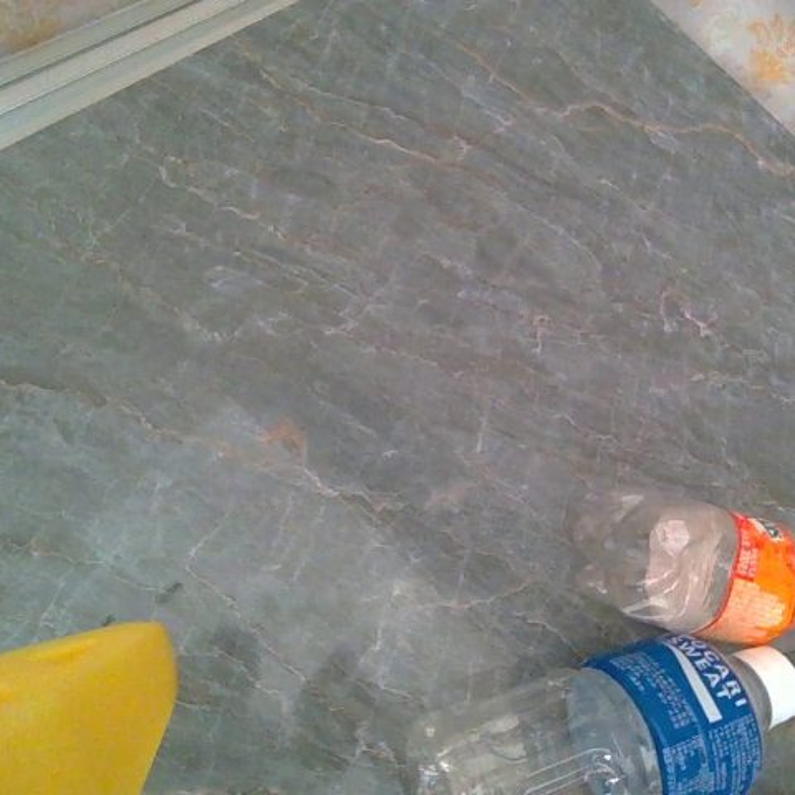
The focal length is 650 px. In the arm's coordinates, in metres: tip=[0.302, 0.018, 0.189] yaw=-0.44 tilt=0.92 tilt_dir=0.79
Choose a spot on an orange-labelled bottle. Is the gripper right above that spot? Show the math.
Orange-labelled bottle: pixel (714, 572)
Spot straight below the gripper: (307, 659)
Error right in the image: about 0.147 m
Error up in the image: about 0.032 m
Image right, in the arm's axes = (cos(yaw), sin(yaw)) = (cos(-0.44), sin(-0.44)) = (0.905, -0.426)
Image up, in the arm's axes = (-sin(yaw), cos(yaw)) = (0.426, 0.905)
Move = error right * image right + error up * image up = 0.147 * (0.905, -0.426) + 0.032 * (0.426, 0.905) = (0.147, -0.034) m
Target = tip + move = (0.302, 0.018) + (0.147, -0.034) = (0.449, -0.016) m
Length of the move = sqrt(0.147^2 + (-0.034)^2) = 0.151 m
Lined up (within 0.02 m)? 0.151 >= 0.02, so no
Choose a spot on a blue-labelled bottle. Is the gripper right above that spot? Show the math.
Blue-labelled bottle: pixel (656, 721)
Spot straight below the gripper: (307, 659)
Error right in the image: about 0.110 m
Error up in the image: about -0.021 m
Image right, in the arm's axes = (cos(yaw), sin(yaw)) = (cos(-0.44), sin(-0.44)) = (0.905, -0.426)
Image up, in the arm's axes = (-sin(yaw), cos(yaw)) = (0.426, 0.905)
Move = error right * image right + error up * image up = 0.110 * (0.905, -0.426) + (-0.021) * (0.426, 0.905) = (0.091, -0.066) m
Target = tip + move = (0.302, 0.018) + (0.091, -0.066) = (0.393, -0.048) m
Length of the move = sqrt(0.091^2 + (-0.066)^2) = 0.112 m
Lined up (within 0.02 m)? 0.112 >= 0.02, so no
